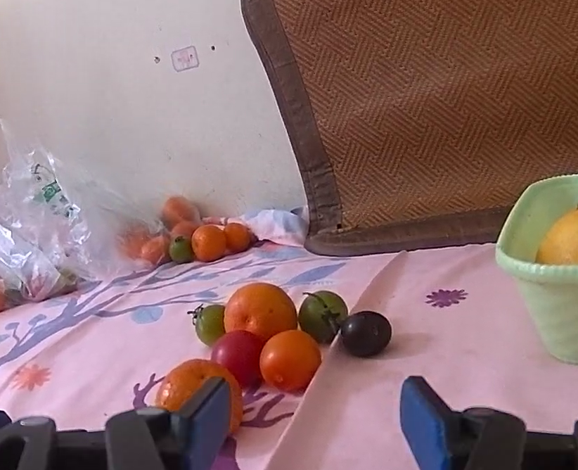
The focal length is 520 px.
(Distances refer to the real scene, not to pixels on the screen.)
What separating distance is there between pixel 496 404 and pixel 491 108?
31.6 cm

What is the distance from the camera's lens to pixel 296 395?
0.787 ft

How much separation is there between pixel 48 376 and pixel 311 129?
339mm

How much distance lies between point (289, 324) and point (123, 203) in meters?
0.375

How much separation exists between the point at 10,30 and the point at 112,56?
0.688 ft

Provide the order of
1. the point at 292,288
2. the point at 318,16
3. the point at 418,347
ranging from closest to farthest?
1. the point at 418,347
2. the point at 292,288
3. the point at 318,16

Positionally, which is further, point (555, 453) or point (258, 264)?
point (258, 264)

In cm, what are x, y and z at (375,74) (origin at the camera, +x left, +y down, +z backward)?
(-8.1, -15.2, -47.7)

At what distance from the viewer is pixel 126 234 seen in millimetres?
538

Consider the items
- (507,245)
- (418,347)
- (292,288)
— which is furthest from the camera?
(292,288)

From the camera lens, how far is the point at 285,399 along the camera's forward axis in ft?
0.785

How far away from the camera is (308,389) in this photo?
22.8 centimetres

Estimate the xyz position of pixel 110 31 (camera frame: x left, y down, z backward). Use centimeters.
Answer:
(22.0, -25.1, -58.6)

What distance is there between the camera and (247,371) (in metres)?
0.253

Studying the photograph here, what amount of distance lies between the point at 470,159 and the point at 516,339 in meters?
0.263

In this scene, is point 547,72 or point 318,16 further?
point 318,16

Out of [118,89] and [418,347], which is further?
[118,89]

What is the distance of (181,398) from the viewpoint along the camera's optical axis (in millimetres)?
211

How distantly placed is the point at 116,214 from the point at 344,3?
0.321m

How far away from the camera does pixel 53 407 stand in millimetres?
282

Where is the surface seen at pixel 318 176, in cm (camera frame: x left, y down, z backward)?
(-3.0, -6.0, -53.6)

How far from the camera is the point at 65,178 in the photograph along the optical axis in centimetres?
55.9

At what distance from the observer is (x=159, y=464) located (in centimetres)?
7.5
